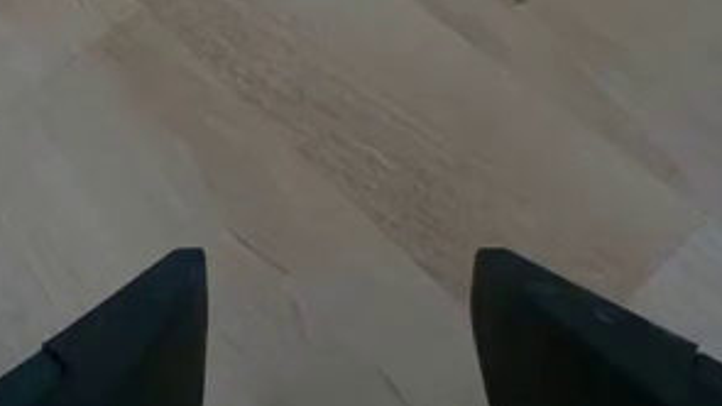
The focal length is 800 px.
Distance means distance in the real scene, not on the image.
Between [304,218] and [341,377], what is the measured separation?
0.03 meters

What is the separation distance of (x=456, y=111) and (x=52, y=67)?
0.09 metres

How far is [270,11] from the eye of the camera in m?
0.18

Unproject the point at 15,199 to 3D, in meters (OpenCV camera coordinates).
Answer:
(-0.072, -0.001, 0.158)

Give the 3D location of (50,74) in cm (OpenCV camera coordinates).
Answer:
(-7.1, -2.9, 17.3)

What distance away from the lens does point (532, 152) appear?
0.16 m

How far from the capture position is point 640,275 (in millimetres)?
145

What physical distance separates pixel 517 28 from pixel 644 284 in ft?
0.20

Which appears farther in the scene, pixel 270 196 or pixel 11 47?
pixel 11 47

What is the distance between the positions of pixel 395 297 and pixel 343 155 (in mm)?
31

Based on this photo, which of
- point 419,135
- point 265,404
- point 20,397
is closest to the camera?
point 20,397

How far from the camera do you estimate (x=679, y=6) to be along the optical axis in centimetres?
17.2

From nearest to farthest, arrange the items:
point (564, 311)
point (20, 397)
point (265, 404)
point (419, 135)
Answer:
1. point (20, 397)
2. point (564, 311)
3. point (265, 404)
4. point (419, 135)

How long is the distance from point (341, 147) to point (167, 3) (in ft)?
0.19

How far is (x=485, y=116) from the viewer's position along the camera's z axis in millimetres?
162

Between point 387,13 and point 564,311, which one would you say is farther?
point 387,13

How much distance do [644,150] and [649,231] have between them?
1.7 cm

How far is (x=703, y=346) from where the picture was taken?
0.457ft

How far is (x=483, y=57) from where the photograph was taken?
6.63 inches

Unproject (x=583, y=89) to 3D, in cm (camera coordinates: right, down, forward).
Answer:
(4.4, -2.3, 16.3)

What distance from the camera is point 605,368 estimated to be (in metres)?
0.07

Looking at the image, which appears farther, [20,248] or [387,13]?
[387,13]

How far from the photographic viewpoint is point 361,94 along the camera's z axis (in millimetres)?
166
